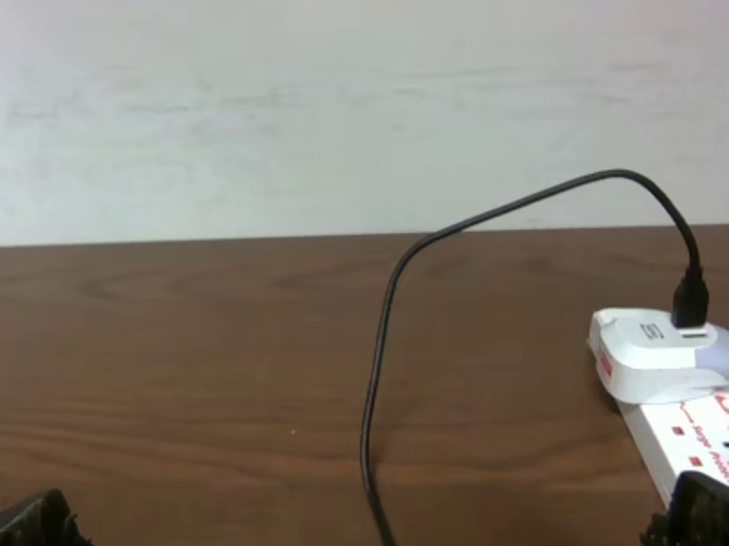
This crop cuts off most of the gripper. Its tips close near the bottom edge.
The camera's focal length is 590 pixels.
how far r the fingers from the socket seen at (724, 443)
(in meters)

0.262 m.

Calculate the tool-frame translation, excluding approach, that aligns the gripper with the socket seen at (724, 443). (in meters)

0.178 m to the right, 0.100 m down.

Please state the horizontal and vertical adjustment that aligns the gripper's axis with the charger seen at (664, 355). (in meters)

0.168 m to the right, 0.078 m down.

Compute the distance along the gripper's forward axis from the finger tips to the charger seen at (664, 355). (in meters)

0.214 m.

